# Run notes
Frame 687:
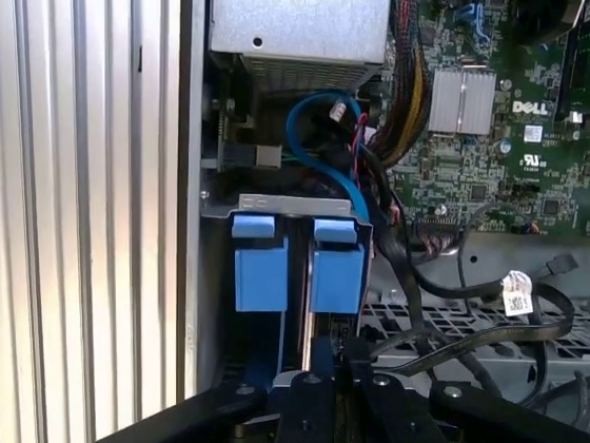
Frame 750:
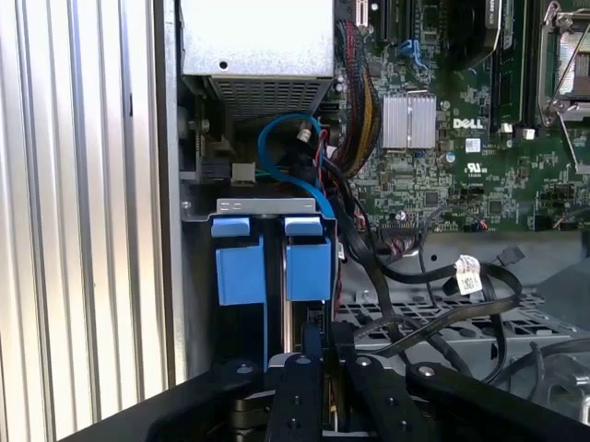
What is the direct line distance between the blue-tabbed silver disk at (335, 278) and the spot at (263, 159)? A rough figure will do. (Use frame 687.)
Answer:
That's roughly 8 cm.
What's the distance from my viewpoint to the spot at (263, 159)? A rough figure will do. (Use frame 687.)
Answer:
Approximately 21 cm.
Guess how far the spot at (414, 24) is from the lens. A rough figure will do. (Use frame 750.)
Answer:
The spot at (414, 24) sits about 29 cm away.
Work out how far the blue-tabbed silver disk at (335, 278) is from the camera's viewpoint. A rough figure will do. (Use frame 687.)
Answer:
Its depth is about 17 cm.
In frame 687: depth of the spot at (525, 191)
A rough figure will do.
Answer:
Somewhere near 30 cm.
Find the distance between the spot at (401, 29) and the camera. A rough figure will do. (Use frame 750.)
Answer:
Somewhere near 29 cm.
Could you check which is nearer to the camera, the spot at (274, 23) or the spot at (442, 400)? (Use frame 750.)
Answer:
Pretty sure it's the spot at (442, 400).
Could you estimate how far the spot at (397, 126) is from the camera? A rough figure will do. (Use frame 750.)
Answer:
I'd estimate 29 cm.
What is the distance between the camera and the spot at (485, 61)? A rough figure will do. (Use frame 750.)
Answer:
Looks like 30 cm.
